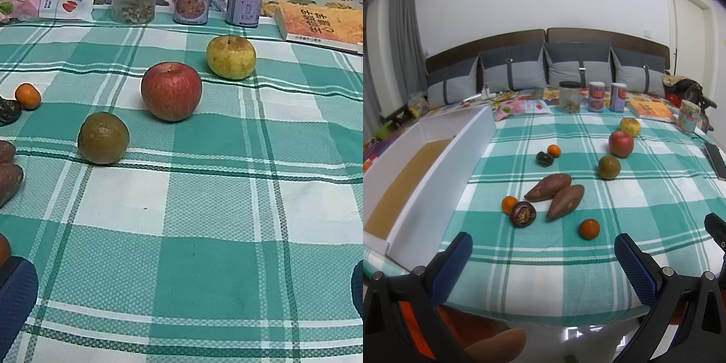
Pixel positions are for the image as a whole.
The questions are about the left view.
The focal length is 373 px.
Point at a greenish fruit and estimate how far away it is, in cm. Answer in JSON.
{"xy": [103, 139], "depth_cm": 32.8}
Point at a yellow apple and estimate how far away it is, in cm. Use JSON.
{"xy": [231, 57], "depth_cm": 47.3}
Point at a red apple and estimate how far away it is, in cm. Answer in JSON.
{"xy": [171, 90], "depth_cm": 38.2}
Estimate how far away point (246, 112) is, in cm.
44.0
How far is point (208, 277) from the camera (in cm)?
26.5
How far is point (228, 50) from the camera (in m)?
0.474
